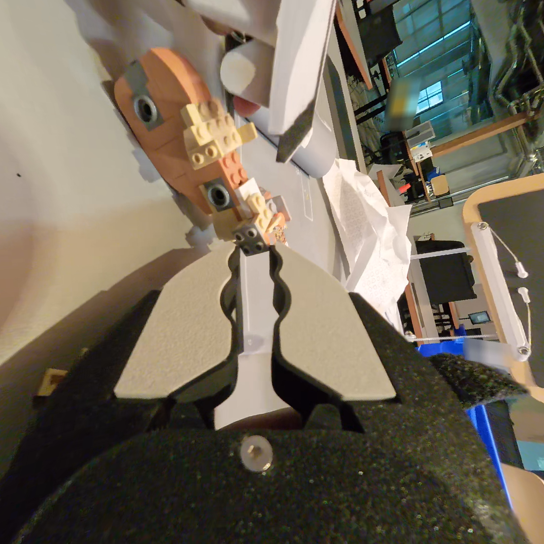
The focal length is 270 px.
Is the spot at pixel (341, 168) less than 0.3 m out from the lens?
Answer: No
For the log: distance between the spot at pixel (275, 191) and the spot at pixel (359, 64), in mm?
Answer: 2596
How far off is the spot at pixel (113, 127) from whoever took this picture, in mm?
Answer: 125
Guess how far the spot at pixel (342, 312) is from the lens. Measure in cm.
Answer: 8.9
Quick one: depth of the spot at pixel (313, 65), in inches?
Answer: 4.0
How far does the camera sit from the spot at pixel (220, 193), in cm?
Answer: 13.4
